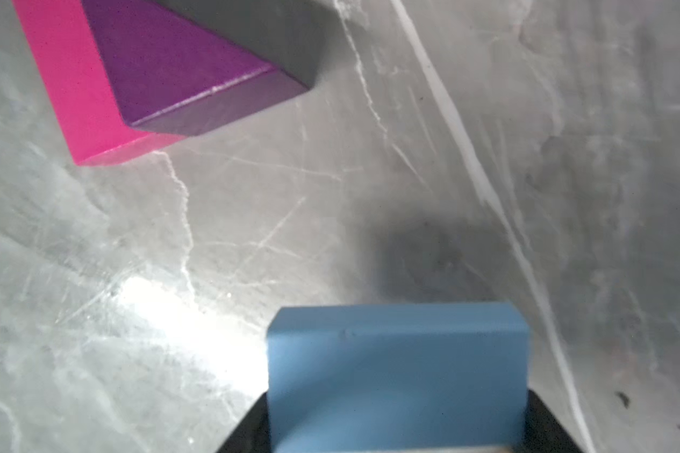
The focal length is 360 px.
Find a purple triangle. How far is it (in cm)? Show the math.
Position in the image: (186, 81)
Endpoints: (131, 126), (188, 20)
Apparent size = √((188 − 131)² + (126 − 20)²) = 120 px
Physical size ≈ 2.9 cm
Distance = focal length × physical size / apparent size = 360 × 2.9 / 120 = 8.7 cm
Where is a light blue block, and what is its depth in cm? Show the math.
Position in the image: (387, 377)
Endpoints: (269, 382), (526, 375)
Apparent size = √((526 − 269)² + (382 − 375)²) = 257 px
Physical size ≈ 5.8 cm
Distance = focal length × physical size / apparent size = 360 × 5.8 / 257 = 8.1 cm
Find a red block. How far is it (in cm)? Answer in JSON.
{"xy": [100, 137], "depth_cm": 10.6}
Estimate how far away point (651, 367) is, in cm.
12.5
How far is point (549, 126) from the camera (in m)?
0.118
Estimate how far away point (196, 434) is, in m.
0.133
